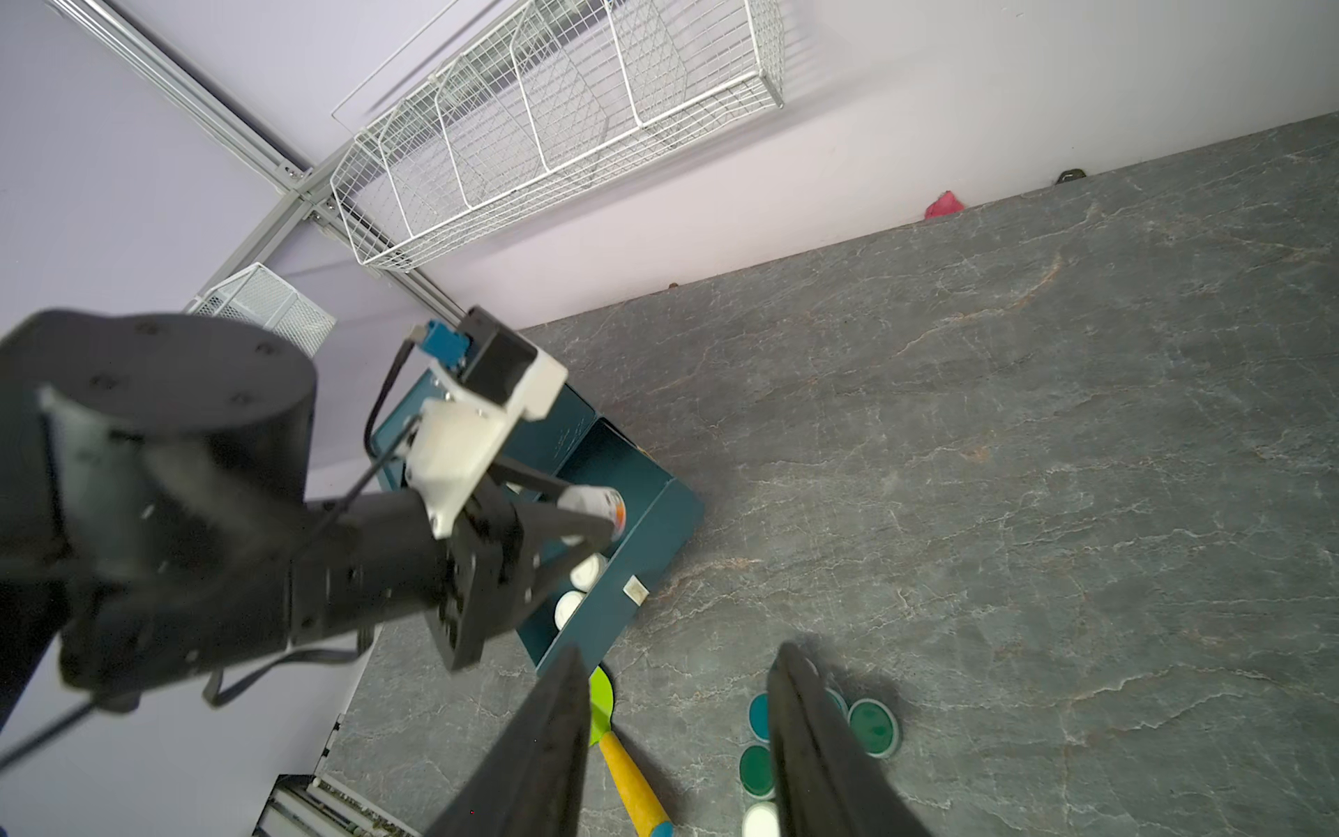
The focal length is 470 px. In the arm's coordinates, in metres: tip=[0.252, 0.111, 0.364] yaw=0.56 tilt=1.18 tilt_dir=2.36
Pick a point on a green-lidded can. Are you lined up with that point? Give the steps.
Green-lidded can: pixel (872, 719)
Where the gripper would land, going straight down: (905, 764)
Gap right in the image ≈ -0.012 m
Gap up in the image ≈ 0.024 m
Image right, in the arm's axes = (cos(yaw), sin(yaw)) = (cos(0.56), sin(0.56)) = (0.847, 0.531)
Image up, in the arm's axes = (-sin(yaw), cos(yaw)) = (-0.531, 0.847)
Move = gap right × image right + gap up × image up = -0.012 × (0.847, 0.531) + 0.024 × (-0.531, 0.847) = (-0.023, 0.014) m
New position = tip + move = (0.252, 0.111) + (-0.023, 0.014) = (0.229, 0.125) m
Distance to move = √((-0.023)² + 0.014²) = 0.027 m
Lined up (within 0.02 m)? 0.027 ≥ 0.02, so no
